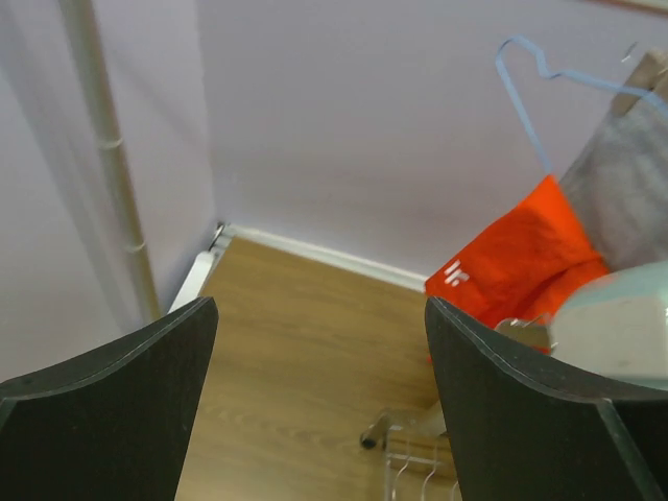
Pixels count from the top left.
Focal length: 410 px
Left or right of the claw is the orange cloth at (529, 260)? Right
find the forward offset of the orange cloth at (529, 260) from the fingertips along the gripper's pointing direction ~19.5 centimeters
